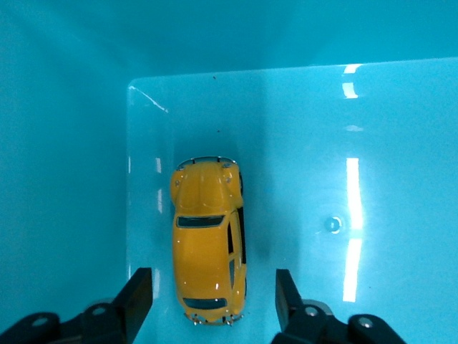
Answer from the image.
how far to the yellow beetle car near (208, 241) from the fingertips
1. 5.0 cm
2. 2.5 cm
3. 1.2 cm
2.
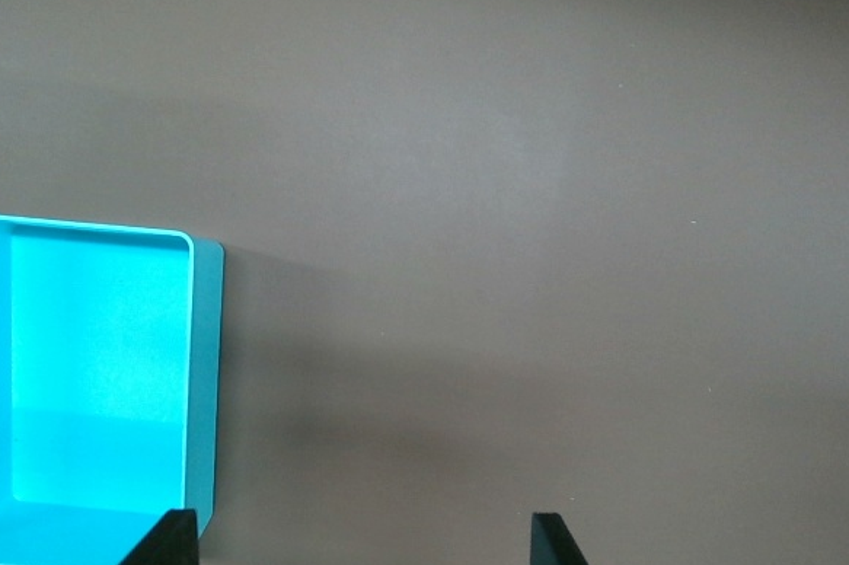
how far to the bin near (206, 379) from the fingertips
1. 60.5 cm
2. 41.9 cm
2.
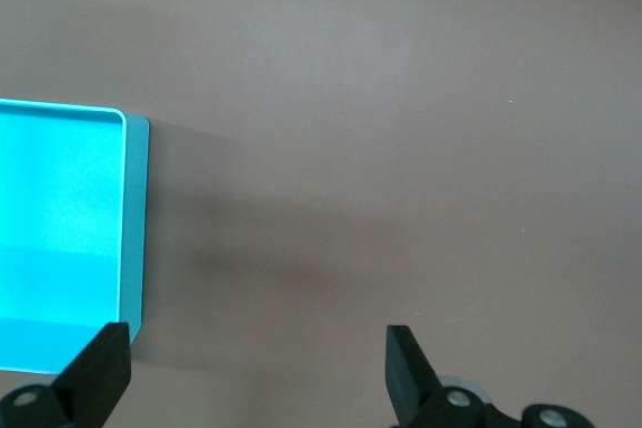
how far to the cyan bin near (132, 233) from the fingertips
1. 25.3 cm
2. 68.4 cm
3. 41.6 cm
3.
